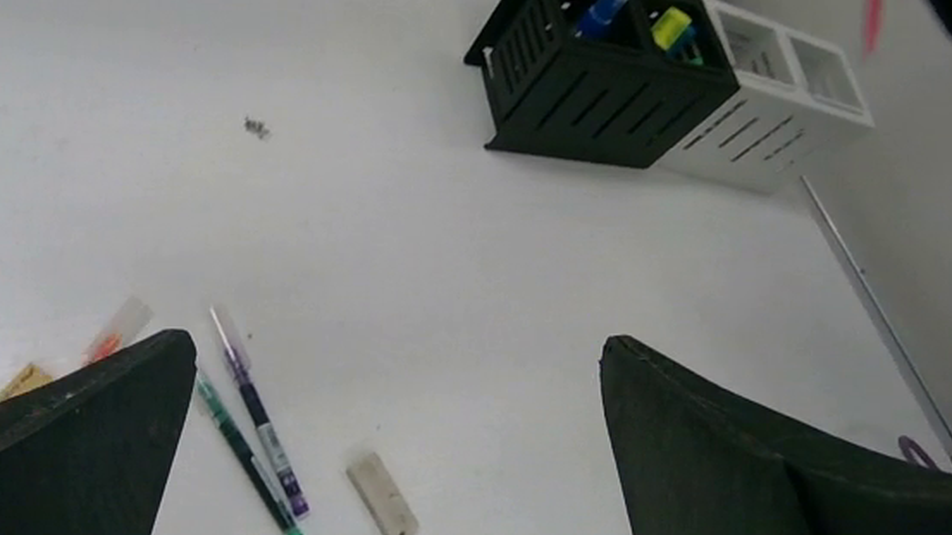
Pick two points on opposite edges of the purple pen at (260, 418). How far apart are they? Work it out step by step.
Physical size ≈ 14.2 cm
Opposite edges: (215, 307), (300, 516)
Size in the image = √((300 − 215)² + (516 − 307)²) = 226 px
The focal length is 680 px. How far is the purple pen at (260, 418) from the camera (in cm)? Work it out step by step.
Depth = focal length × physical size / size in the image = 680 × 14.2 / 226 = 42.7 cm
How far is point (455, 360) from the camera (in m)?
0.490
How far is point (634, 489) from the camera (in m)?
0.125
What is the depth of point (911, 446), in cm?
64.5
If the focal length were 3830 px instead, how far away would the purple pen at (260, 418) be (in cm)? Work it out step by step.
Depth = focal length × physical size / size in the image = 3830 × 14.2 / 226 = 240.6 cm
